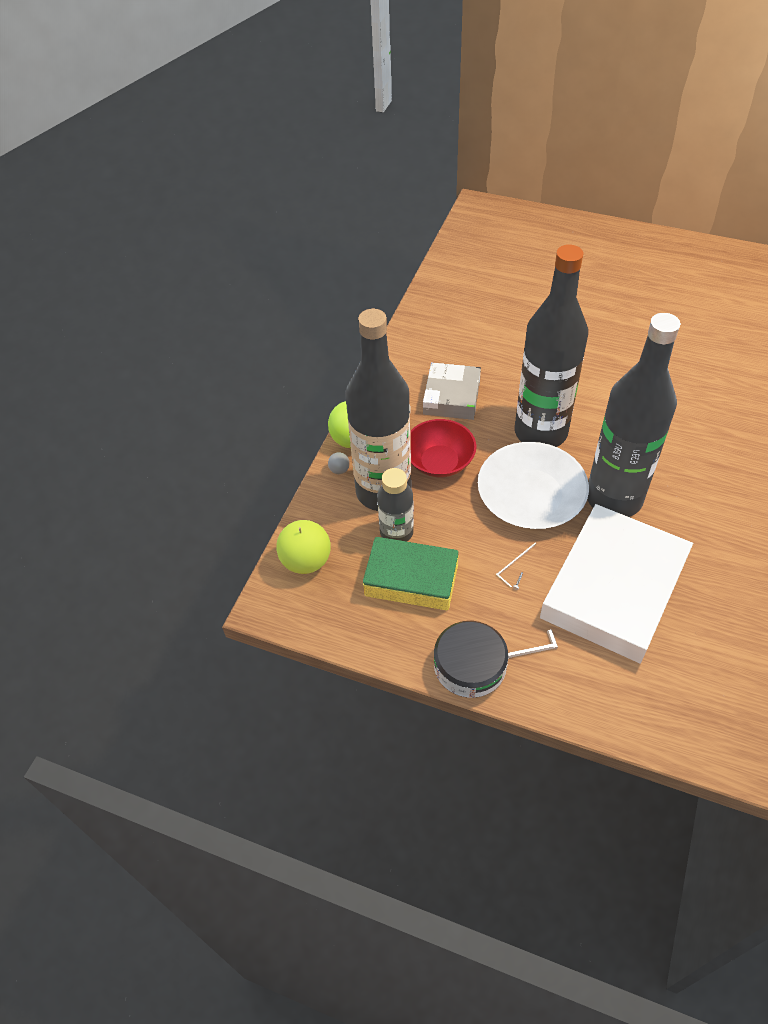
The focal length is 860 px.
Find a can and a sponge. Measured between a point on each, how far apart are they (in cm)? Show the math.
Can: at (470, 659), depth ≈ 98.0 cm
Sponge: at (411, 573), depth ≈ 105.2 cm
Offset in the image plane ≈ 11.3 cm
Depth offset = 105.2 - 98.0 = 7.2 cm
Total distance = √(offset in the image plane² + depth offset²) = √(11.3² + 7.2²) = 13.4 cm
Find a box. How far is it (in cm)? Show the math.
Pixel: (452, 391)
Opposite edges: (426, 388), (477, 393)
Apparent size = √((477 - 426)² + (393 - 388)²) = 51 px
True size ≈ 7.3 cm
Depth = focal length · true size / apparent size = 860 · 7.3 / 51 = 123.1 cm
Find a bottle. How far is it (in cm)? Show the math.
Pixel: (553, 357)
Opposite edges: (525, 339), (584, 349)
Apparent size = √((584 - 525)² + (349 - 339)²) = 60 px
True size ≈ 7.2 cm
Depth = focal length · true size / apparent size = 860 · 7.2 / 60 = 103.2 cm
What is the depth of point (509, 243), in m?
1.475
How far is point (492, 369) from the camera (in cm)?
129.9
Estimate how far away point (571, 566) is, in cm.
104.6
